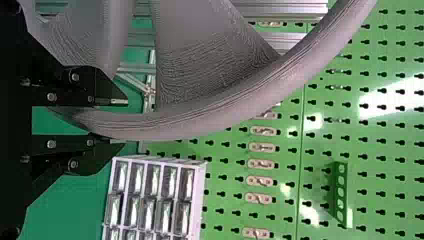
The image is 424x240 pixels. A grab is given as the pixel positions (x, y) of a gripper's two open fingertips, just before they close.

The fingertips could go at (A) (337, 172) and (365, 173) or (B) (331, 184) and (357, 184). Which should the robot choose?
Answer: B

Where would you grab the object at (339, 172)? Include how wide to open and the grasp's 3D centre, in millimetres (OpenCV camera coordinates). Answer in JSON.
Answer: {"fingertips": [[329, 192], [358, 193]], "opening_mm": 75, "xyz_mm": [351, 192, 576]}

